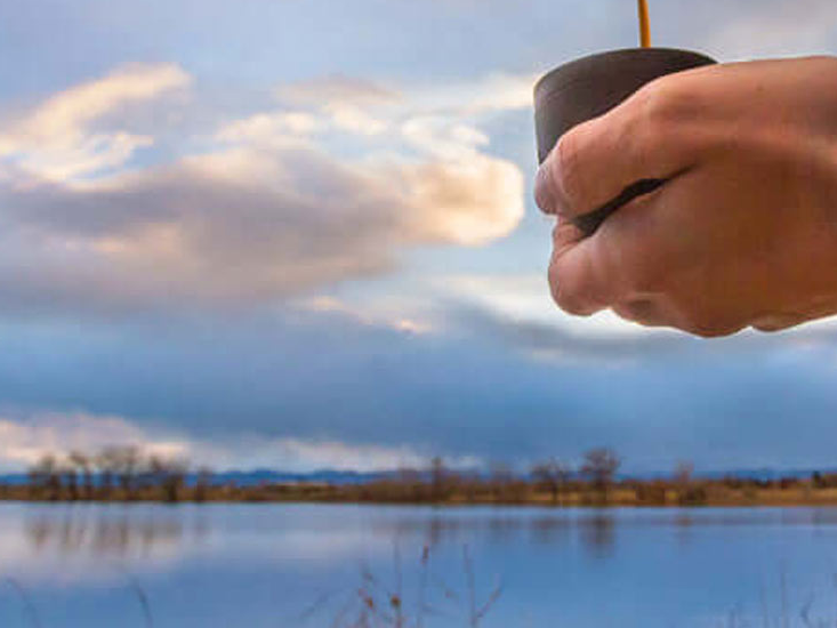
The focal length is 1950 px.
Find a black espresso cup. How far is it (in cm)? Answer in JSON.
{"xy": [598, 98], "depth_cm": 68.3}
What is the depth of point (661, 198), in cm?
62.2
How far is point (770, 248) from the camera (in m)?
0.616
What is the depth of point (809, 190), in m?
0.604
